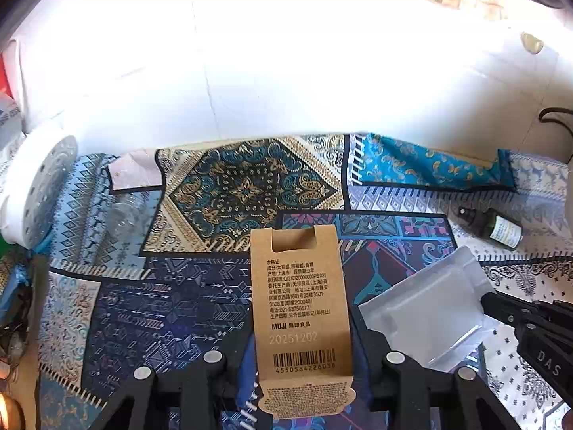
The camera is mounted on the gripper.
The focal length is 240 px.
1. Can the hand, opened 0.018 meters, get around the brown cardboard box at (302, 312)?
No.
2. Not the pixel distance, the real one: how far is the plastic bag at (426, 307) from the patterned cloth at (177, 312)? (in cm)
20.5 centimeters.
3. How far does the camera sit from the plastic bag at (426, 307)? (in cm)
13.5 centimeters.
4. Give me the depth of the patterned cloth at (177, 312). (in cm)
20.0 centimeters.
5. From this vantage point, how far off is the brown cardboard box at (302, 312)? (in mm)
92 millimeters.
